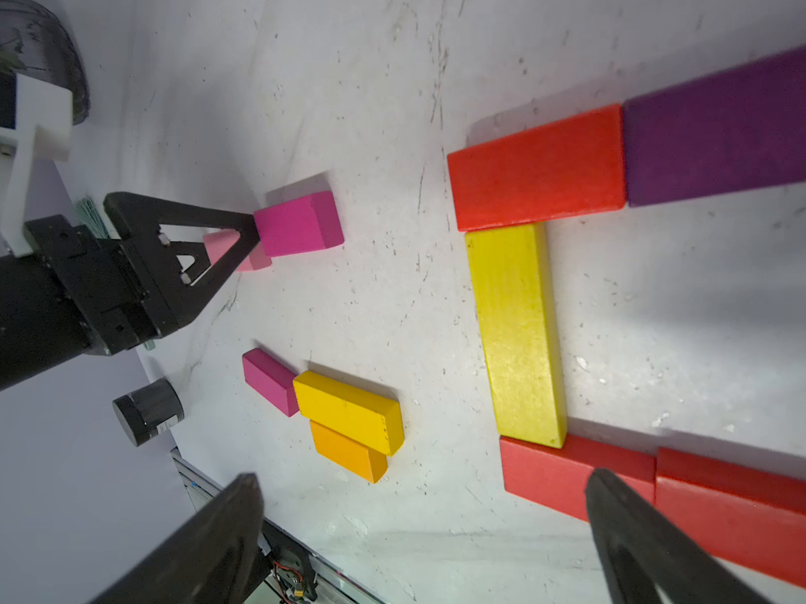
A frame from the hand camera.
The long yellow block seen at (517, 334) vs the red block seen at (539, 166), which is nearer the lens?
Going with the red block.
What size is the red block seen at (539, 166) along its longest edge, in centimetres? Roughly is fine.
Best guess, 6 centimetres.
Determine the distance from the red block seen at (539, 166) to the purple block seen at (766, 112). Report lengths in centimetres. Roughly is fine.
~5 centimetres
